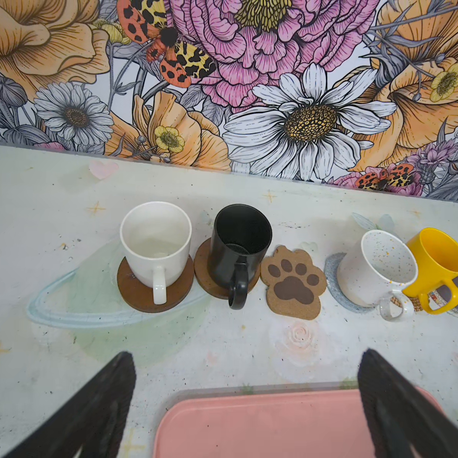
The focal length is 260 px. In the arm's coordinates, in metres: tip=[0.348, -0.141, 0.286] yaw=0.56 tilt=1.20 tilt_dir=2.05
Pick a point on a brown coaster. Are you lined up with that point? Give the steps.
Brown coaster: at (136, 293)
Where the gripper would land if it went straight down: (193, 435)
Offset right in the picture ≈ -0.100 m
Offset up in the picture ≈ 0.147 m
Picture right, in the arm's axes = (cos(yaw), sin(yaw)) = (cos(0.56), sin(0.56)) = (0.847, 0.531)
Picture up, in the arm's axes = (-sin(yaw), cos(yaw)) = (-0.531, 0.847)
Move = offset right × picture right + offset up × picture up = -0.100 × (0.847, 0.531) + 0.147 × (-0.531, 0.847) = (-0.163, 0.071) m
Target = tip + move = (0.348, -0.141) + (-0.163, 0.071) = (0.185, -0.070) m
Distance to move = √((-0.163)² + 0.071²) = 0.178 m
Lined up (within 0.02 m)? 0.178 ≥ 0.02, so no
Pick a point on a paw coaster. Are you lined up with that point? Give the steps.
Paw coaster: at (294, 279)
Where the gripper would land if it went straight down: (193, 435)
Offset right in the picture ≈ 0.143 m
Offset up in the picture ≈ 0.197 m
Picture right, in the arm's axes = (cos(yaw), sin(yaw)) = (cos(0.56), sin(0.56)) = (0.847, 0.531)
Picture up, in the arm's axes = (-sin(yaw), cos(yaw)) = (-0.531, 0.847)
Move = offset right × picture right + offset up × picture up = 0.143 × (0.847, 0.531) + 0.197 × (-0.531, 0.847) = (0.017, 0.243) m
Target = tip + move = (0.348, -0.141) + (0.017, 0.243) = (0.365, 0.102) m
Distance to move = √(0.017² + 0.243²) = 0.244 m
Lined up (within 0.02 m)? 0.244 ≥ 0.02, so no
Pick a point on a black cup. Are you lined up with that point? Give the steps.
Black cup: at (241, 233)
Where the gripper would land if it went straight down: (193, 435)
Offset right in the picture ≈ 0.037 m
Offset up in the picture ≈ 0.228 m
Picture right, in the arm's axes = (cos(yaw), sin(yaw)) = (cos(0.56), sin(0.56)) = (0.847, 0.531)
Picture up, in the arm's axes = (-sin(yaw), cos(yaw)) = (-0.531, 0.847)
Move = offset right × picture right + offset up × picture up = 0.037 × (0.847, 0.531) + 0.228 × (-0.531, 0.847) = (-0.090, 0.213) m
Target = tip + move = (0.348, -0.141) + (-0.090, 0.213) = (0.258, 0.072) m
Distance to move = √((-0.090)² + 0.213²) = 0.231 m
Lined up (within 0.02 m)? 0.231 ≥ 0.02, so no
